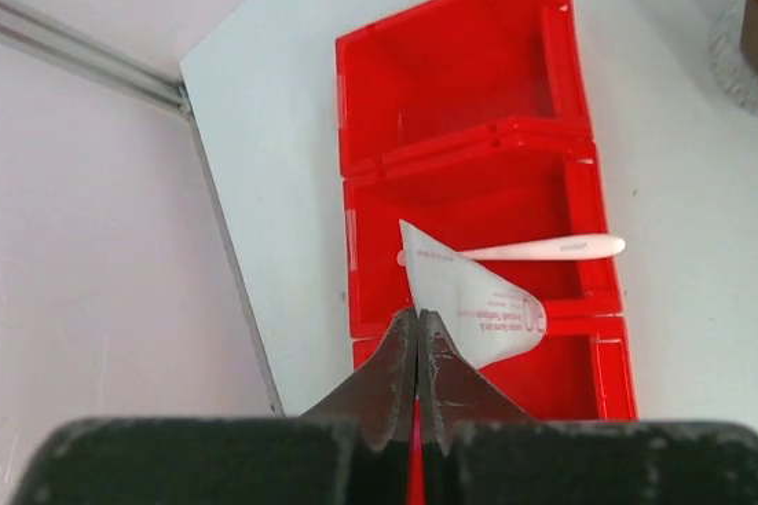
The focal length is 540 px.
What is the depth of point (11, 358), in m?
0.38
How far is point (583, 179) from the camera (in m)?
0.36
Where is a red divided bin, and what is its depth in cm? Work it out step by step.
Position in the image: (484, 54)
Opposite edges: (339, 88), (576, 49)
Size in the image = √((576 - 339)² + (88 - 49)²) = 240 px
Real size ≈ 17.9 cm
Distance from the camera = focal length × real size / size in the image = 540 × 17.9 / 240 = 40.3 cm
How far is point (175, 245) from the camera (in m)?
0.57
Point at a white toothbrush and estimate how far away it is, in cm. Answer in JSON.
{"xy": [579, 246], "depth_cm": 34.2}
